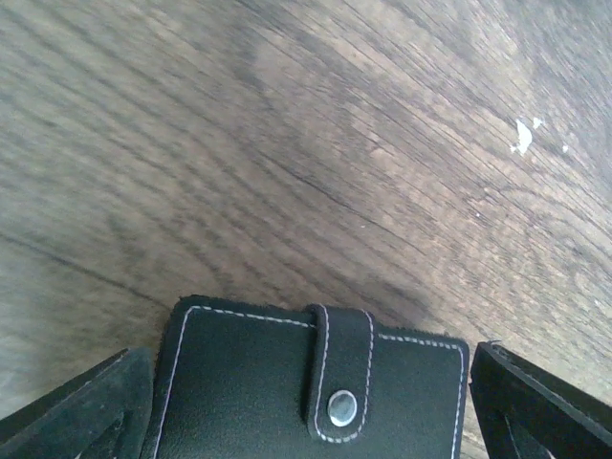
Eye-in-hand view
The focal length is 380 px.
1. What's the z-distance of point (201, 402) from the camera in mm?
97
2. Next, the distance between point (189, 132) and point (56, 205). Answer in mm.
43
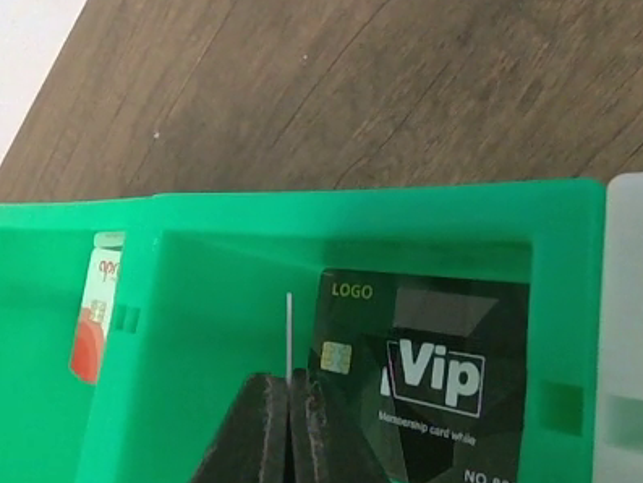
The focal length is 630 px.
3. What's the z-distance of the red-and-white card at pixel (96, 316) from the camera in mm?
265
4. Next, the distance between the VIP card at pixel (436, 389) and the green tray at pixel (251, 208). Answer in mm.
69
